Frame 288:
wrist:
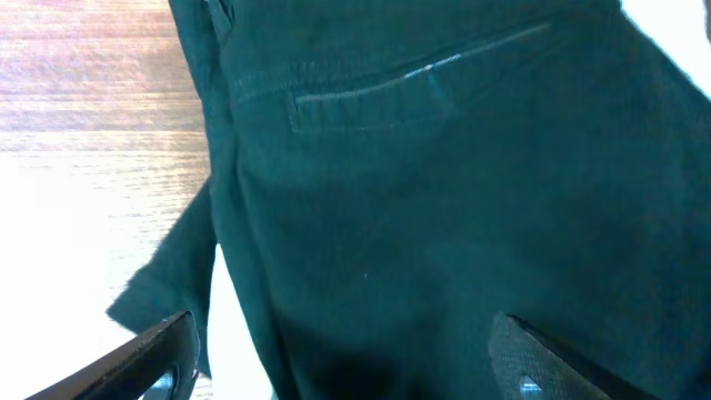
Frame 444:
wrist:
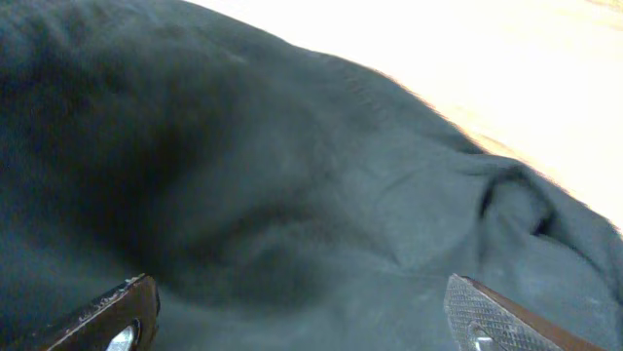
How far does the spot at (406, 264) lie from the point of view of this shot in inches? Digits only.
8.6
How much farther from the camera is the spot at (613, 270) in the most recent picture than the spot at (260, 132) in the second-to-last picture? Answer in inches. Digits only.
1.3
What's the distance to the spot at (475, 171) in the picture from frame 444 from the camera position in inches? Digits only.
8.7
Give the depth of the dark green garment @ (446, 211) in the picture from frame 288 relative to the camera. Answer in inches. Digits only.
6.9
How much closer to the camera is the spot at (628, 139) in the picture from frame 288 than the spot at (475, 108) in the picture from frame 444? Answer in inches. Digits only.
1.5
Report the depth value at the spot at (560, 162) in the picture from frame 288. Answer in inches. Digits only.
7.6
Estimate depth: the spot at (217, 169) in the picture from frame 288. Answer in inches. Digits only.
6.3
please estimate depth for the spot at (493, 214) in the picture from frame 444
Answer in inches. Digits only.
8.5
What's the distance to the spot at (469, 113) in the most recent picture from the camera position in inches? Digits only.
9.4
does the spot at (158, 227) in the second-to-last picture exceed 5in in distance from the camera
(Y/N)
Y
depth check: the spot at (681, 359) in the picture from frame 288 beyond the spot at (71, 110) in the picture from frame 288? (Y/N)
N
